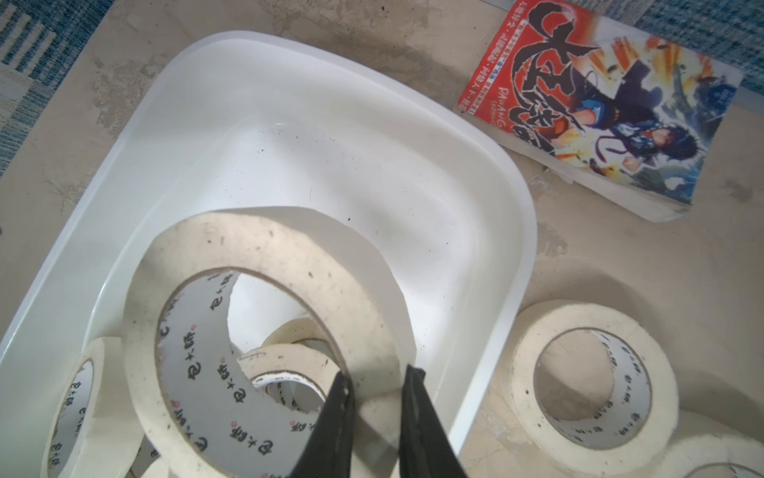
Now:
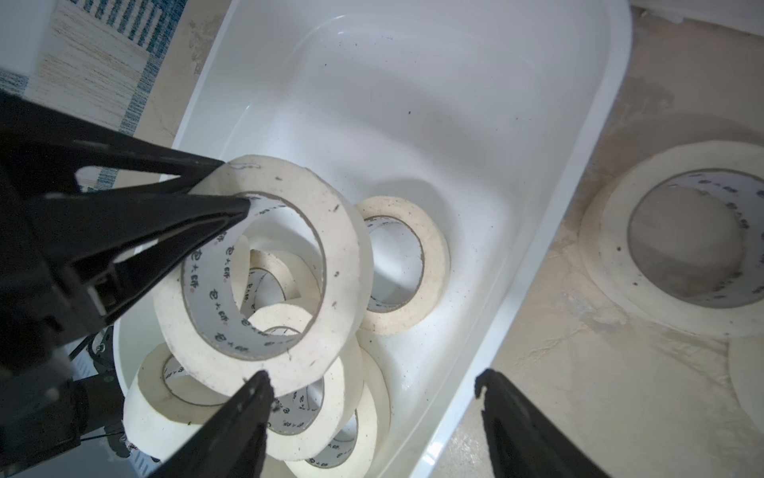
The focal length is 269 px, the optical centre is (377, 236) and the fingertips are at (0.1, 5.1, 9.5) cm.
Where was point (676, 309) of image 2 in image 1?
[568, 449]
